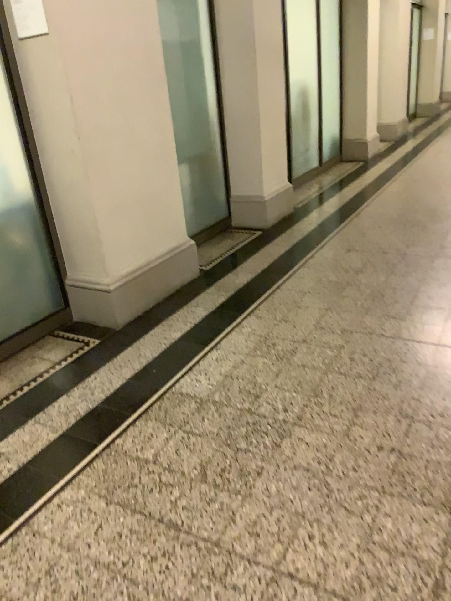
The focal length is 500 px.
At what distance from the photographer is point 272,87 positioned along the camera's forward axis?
4387 mm

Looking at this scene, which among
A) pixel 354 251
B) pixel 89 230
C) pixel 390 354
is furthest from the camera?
pixel 354 251

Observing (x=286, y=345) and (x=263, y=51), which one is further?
(x=263, y=51)

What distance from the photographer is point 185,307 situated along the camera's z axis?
299cm

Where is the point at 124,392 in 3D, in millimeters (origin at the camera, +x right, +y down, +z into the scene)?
(-447, 439, 2232)

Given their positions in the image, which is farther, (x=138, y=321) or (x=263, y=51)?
(x=263, y=51)

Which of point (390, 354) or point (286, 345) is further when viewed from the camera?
point (286, 345)

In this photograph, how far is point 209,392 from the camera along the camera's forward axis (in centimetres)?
218

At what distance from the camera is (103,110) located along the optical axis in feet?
8.71

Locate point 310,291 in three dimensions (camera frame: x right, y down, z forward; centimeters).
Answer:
(52, -2, 302)

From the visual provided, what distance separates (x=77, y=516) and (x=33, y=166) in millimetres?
1964

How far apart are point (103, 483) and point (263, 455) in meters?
0.57

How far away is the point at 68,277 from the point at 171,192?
87 centimetres

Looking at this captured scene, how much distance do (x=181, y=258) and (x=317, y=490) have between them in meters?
2.04

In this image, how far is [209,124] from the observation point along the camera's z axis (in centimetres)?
425

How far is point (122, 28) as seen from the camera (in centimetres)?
269

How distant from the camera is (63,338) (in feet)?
9.18

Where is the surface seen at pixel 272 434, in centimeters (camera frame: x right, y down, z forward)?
(18, 53, 189)

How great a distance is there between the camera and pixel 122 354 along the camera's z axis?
2551mm

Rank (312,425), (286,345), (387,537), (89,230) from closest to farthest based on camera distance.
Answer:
(387,537), (312,425), (286,345), (89,230)

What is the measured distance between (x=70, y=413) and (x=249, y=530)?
0.98m

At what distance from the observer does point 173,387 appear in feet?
7.31

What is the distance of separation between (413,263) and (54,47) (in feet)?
7.99
